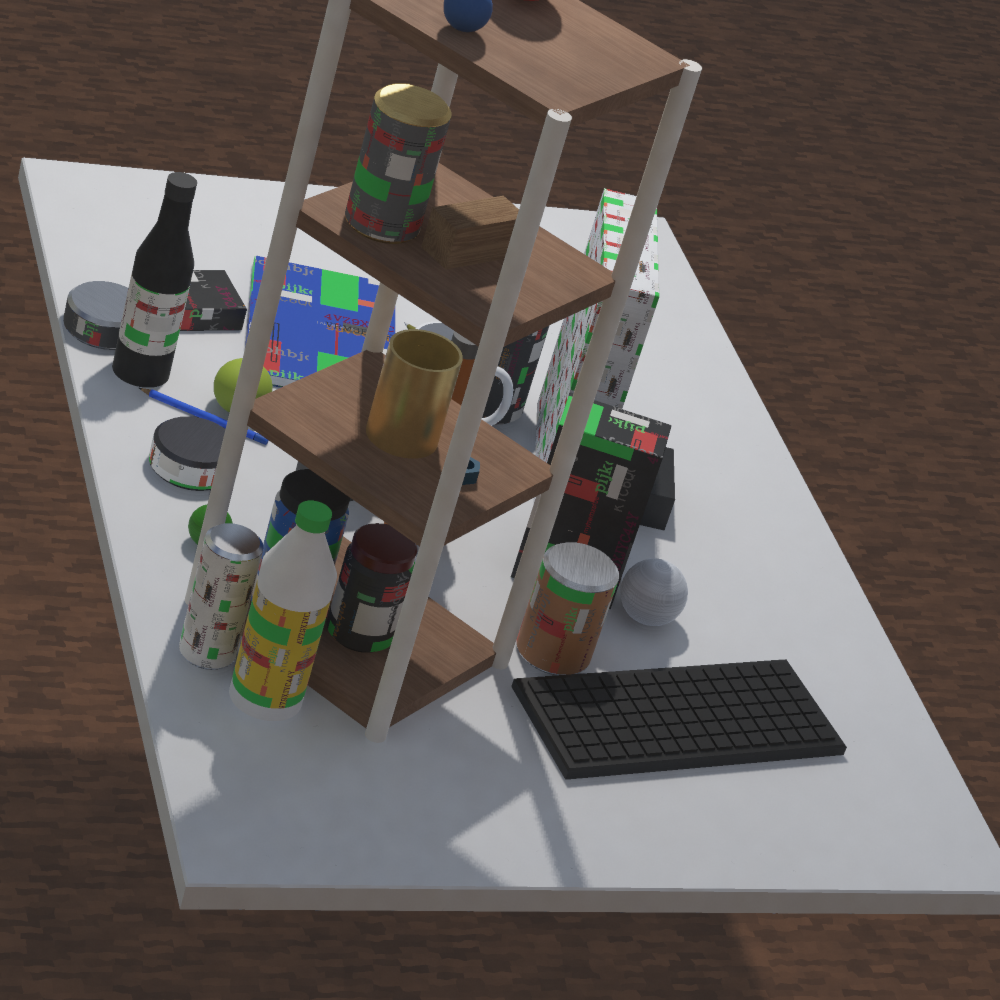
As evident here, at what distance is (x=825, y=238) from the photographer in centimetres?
566.1

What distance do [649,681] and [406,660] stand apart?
0.991 feet

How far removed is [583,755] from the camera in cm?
267.8

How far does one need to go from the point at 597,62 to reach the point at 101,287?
86.2cm

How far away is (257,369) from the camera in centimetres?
258.9

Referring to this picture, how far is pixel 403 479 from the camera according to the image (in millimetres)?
2588

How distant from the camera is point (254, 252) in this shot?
3.283 meters

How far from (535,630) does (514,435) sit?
39.1 centimetres

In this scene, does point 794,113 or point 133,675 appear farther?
point 794,113

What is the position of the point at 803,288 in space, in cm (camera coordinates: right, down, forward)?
(56.6, -39.5, 547.6)

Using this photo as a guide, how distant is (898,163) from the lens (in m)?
6.008

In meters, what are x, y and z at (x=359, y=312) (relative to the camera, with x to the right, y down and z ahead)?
(-0.154, -0.205, 3.210)

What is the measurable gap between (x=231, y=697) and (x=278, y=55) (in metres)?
3.241

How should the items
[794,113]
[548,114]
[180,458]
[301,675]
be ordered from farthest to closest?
[794,113] > [180,458] > [301,675] > [548,114]

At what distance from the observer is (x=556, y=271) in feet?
8.282

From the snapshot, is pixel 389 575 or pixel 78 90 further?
pixel 78 90

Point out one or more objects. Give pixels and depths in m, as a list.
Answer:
- bottle (286, 619): 2.567 m
- pen (198, 413): 2.988 m

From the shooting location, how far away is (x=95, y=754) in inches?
154.77
